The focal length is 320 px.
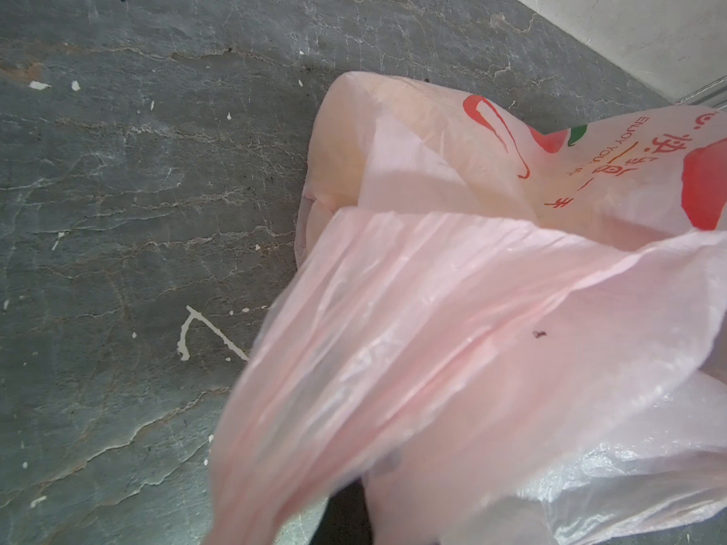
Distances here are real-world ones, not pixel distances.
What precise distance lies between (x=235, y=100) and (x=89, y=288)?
127 millimetres

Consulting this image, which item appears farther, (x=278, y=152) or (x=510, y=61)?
(x=510, y=61)

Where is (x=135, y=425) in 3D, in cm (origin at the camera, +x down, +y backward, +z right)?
(6.6, -15.7, -10.5)

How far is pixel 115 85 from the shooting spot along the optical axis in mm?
177

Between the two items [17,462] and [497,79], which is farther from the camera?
[497,79]

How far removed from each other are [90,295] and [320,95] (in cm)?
17.8

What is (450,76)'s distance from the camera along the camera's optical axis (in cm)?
29.3

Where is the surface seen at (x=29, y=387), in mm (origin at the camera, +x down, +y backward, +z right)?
(45, -144, -141)

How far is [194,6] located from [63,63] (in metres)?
0.083

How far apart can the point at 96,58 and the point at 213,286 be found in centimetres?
13.2

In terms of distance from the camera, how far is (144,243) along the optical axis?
17.0 centimetres

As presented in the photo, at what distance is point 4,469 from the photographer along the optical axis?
5.43 inches

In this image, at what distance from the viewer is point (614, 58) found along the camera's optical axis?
1.576 feet

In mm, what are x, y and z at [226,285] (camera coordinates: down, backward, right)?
(6, -183, -75)

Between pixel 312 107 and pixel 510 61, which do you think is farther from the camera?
pixel 510 61

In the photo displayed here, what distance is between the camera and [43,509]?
0.141 m

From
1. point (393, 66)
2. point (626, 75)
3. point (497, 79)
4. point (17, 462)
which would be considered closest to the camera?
point (17, 462)

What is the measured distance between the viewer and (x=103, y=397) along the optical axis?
0.154 m

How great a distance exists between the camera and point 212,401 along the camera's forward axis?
0.171m

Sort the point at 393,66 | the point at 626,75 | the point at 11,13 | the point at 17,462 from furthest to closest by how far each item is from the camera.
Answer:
the point at 626,75 > the point at 393,66 > the point at 11,13 > the point at 17,462

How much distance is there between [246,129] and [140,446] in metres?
0.169

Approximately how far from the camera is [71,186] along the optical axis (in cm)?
16.2
